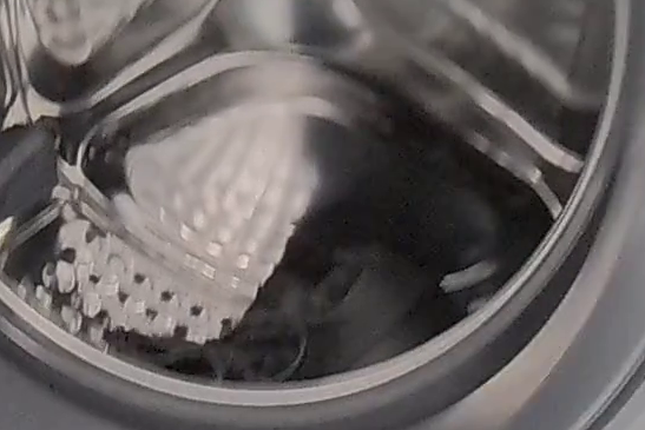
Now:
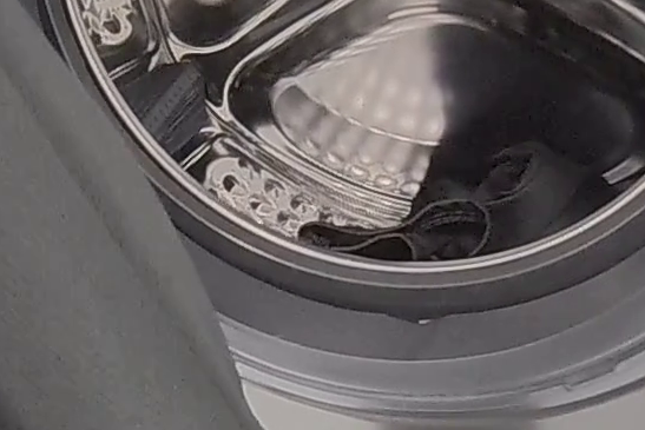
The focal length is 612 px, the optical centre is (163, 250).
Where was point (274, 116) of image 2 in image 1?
[127, 184]
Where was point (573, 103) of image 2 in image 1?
[435, 198]
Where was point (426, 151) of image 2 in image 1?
[284, 232]
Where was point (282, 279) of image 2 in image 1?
[72, 391]
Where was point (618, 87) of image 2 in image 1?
[482, 187]
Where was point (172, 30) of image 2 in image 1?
[31, 84]
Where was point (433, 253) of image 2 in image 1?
[244, 370]
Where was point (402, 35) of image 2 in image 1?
[259, 116]
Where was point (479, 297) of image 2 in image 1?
out of view
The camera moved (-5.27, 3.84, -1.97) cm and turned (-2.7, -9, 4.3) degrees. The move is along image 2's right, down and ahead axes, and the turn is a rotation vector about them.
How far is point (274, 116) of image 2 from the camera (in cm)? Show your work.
Match in image 1: (127, 184)
Lens distortion: small
Without the rotation = (127, 184) rotated by (2.7, 9, -4.3) degrees = (217, 154)
Disparity in x = 217 - 274 = -57 px
Pixels from centre = 217 - 163 = 54 px
Depth = (focal length * move right - pixels from centre * move ahead) / disparity = (612 * (-5.27) - 54 * (-1.97)) / (-57) = (-3225.24 - (-106.38)) / (-57) = -3118.86 / (-57) = 54.7 cm
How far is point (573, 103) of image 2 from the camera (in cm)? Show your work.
Match in image 1: (435, 198)
Lens distortion: too large to triangulate
Estimated depth ~ 39.3 cm
